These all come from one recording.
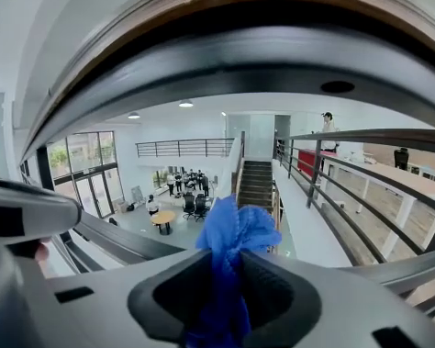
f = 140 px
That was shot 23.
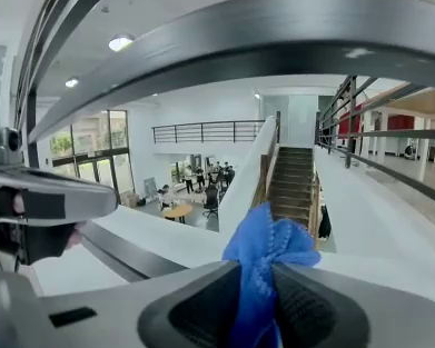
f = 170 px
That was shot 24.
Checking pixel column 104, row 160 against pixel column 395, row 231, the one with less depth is pixel column 395, row 231.
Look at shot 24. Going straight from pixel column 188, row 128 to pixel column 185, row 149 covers 0.98m.
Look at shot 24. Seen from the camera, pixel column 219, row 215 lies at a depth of 2.49m.
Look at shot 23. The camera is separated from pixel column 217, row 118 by 6.35m.
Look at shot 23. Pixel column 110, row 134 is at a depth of 6.45m.
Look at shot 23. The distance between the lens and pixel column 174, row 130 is 7.13m.
